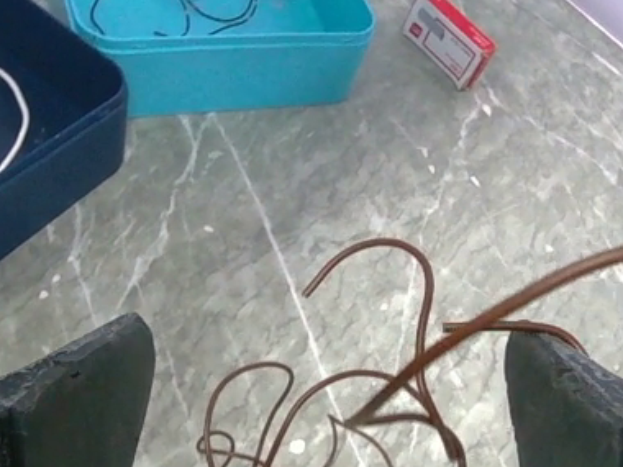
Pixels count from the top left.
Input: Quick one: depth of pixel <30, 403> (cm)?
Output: approximately 9.6 cm
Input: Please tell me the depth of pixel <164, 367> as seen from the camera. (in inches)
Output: approximately 13.8 in
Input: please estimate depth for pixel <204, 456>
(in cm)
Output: approximately 33.1 cm
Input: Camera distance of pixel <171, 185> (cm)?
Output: approximately 41.2 cm
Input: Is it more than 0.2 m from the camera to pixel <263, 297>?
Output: yes
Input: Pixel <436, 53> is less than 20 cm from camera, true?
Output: no
